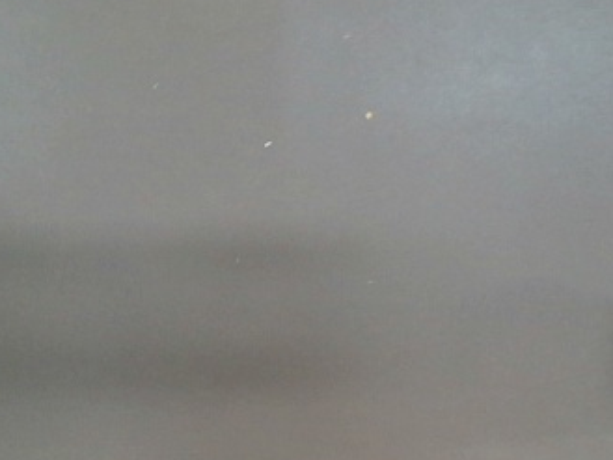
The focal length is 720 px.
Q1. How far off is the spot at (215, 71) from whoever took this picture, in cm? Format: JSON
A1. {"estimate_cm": 58.2}

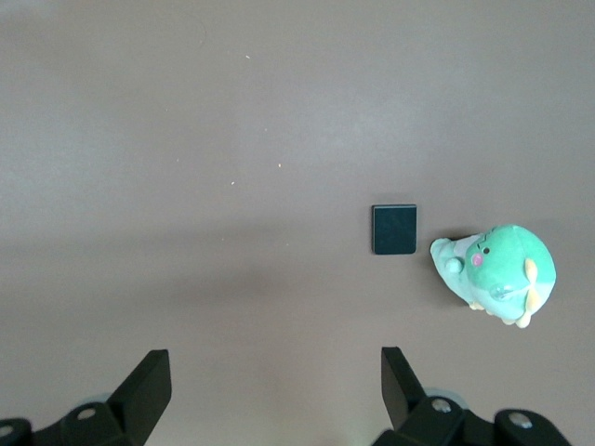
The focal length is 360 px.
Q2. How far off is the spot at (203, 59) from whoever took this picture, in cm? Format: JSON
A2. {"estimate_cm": 56.7}

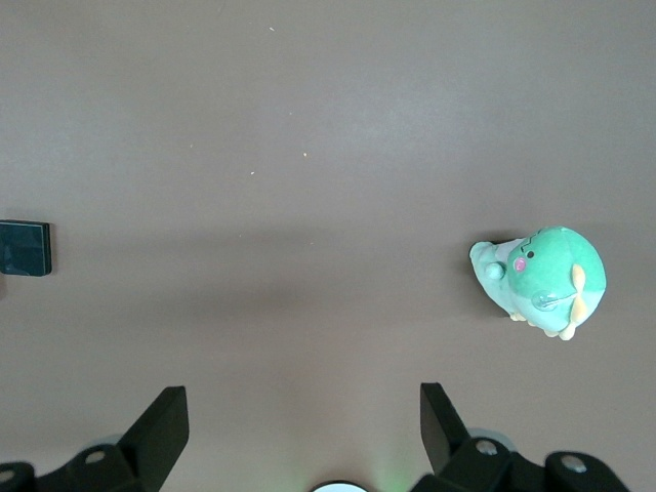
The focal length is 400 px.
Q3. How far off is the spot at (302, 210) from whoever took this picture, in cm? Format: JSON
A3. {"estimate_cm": 60.0}

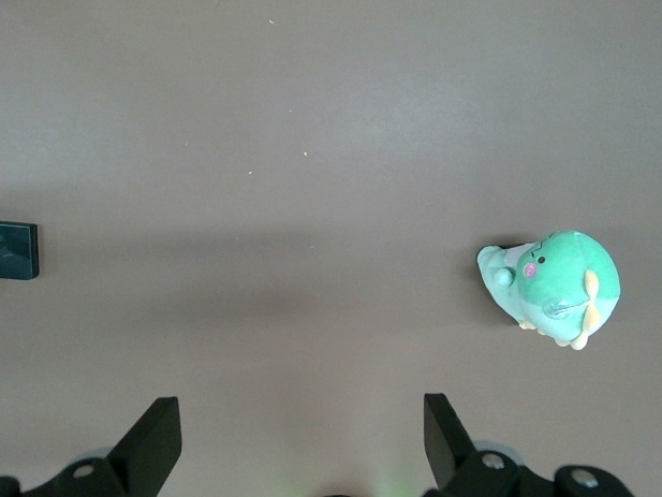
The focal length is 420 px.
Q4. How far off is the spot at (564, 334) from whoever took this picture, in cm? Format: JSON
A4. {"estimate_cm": 46.0}

